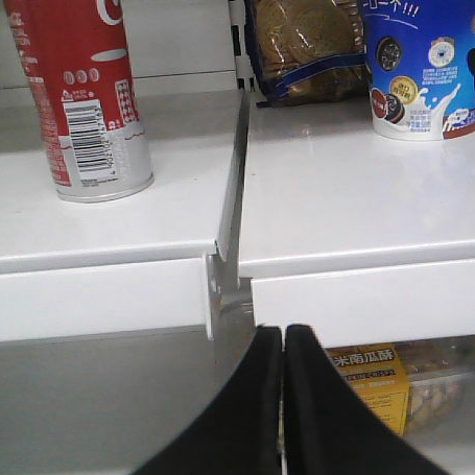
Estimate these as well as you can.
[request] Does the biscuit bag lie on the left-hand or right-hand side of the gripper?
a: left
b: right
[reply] b
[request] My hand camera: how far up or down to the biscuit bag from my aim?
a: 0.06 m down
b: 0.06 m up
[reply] b
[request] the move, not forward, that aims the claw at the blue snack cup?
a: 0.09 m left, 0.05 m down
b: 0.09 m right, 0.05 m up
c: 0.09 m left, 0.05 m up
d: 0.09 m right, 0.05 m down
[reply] b
